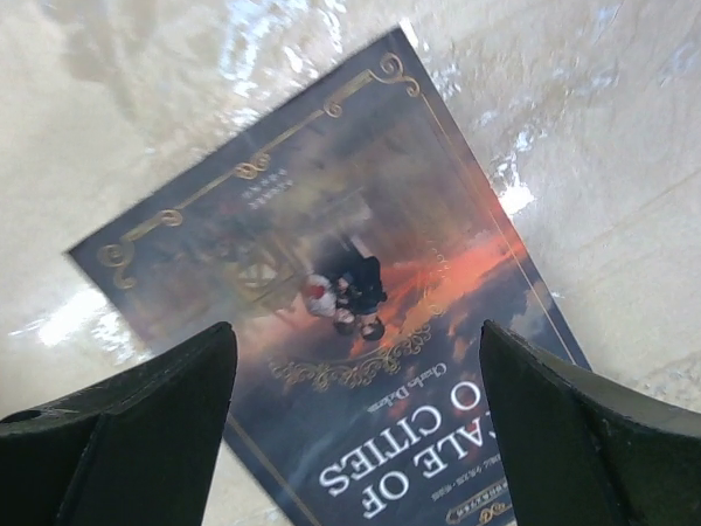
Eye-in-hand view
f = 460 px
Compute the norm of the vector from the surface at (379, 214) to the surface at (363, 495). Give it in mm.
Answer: 127
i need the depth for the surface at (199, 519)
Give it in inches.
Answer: 4.5
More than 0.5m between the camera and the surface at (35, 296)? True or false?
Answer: False
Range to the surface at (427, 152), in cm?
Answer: 17.8
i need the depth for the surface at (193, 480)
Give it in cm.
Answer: 10.8
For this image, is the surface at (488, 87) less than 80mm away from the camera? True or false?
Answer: False
